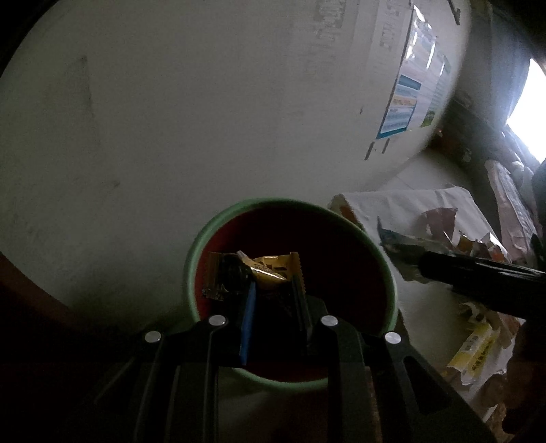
(1) What's the range from the camera to the point at 383,117 in millimetres?
Solution: ~584 mm.
(2) What's the camera depth reading for the point at 127,268 in millimetres?
Solution: ~315 mm.
(3) Please estimate how far the point at 383,117 lies from the point at 305,173. [millimetres]
Solution: ~402 mm.
(4) Is it more than 22 mm from the camera to the point at 153,362?
Solution: Yes.
(5) Depth ordering question: the point at 299,118 in front of the point at 305,173 relative to the camera?
Solution: Yes.
(6) which one is more distant the point at 373,185 or the point at 115,123
Solution: The point at 373,185.
